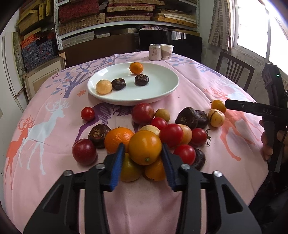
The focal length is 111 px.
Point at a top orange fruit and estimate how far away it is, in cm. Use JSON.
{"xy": [144, 147], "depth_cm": 10.1}
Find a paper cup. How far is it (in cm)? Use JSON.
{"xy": [167, 52], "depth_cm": 50.0}
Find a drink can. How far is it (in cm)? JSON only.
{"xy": [154, 52], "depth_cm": 49.3}
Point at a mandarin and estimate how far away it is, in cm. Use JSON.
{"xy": [136, 67], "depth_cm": 33.7}
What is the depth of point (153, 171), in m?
0.116
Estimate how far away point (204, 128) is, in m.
0.192
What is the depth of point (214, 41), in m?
0.990
